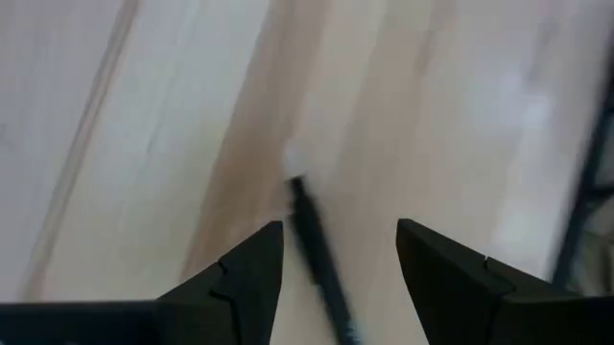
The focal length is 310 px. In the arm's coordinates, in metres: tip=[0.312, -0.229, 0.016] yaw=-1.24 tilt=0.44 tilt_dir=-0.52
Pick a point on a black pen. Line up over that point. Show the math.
Black pen: pixel (312, 241)
Spot straight below the gripper: (319, 220)
Offset right in the picture ~ -0.003 m
Offset up in the picture ~ -0.009 m
Picture right, in the arm's axes = (cos(yaw), sin(yaw)) = (cos(-1.24), sin(-1.24)) = (0.325, -0.946)
Picture up, in the arm's axes = (-sin(yaw), cos(yaw)) = (0.946, 0.325)
Move = offset right * picture right + offset up * picture up = -0.003 * (0.325, -0.946) + (-0.009) * (0.946, 0.325) = (-0.009, 0.000) m
Target = tip + move = (0.312, -0.229) + (-0.009, 0.000) = (0.303, -0.229) m
Distance to move = sqrt((-0.009)**2 + 0.000**2) = 0.009 m
Lined up to begin with (within 0.02 m)? 0.009 < 0.02, so yes
